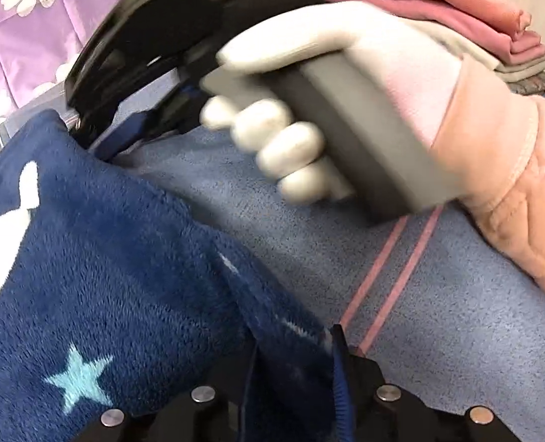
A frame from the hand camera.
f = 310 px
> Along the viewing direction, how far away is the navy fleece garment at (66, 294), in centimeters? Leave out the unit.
9
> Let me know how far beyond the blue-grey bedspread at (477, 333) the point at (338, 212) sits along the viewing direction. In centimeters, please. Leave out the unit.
5
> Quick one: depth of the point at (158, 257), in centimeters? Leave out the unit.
11
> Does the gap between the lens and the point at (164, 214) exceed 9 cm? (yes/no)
yes
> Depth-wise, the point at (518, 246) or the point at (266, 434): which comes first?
point at (266, 434)
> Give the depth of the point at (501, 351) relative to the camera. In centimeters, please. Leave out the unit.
10
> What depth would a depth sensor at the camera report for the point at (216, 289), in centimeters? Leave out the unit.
11
